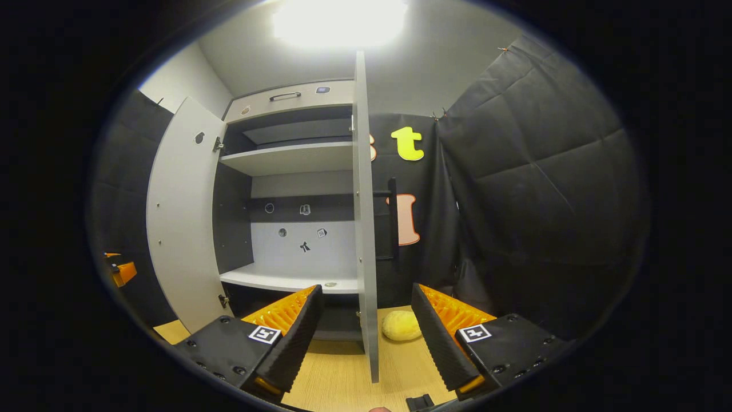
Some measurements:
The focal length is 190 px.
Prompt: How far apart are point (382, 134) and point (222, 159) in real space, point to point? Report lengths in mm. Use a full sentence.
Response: Taking depth into account, point (382, 134) and point (222, 159) are 1036 millimeters apart.

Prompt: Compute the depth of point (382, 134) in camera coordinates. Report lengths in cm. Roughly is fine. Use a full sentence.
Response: Point (382, 134) appears at a camera distance of 119 centimeters.

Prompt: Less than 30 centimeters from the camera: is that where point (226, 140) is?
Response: no

